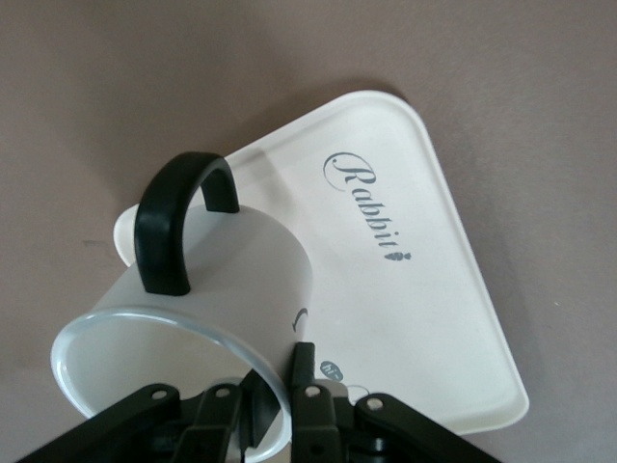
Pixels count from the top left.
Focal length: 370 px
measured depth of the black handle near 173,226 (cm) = 11.5
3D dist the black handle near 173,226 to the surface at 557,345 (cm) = 29.4
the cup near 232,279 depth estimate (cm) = 13.9
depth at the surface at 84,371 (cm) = 15.7
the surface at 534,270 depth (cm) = 24.7
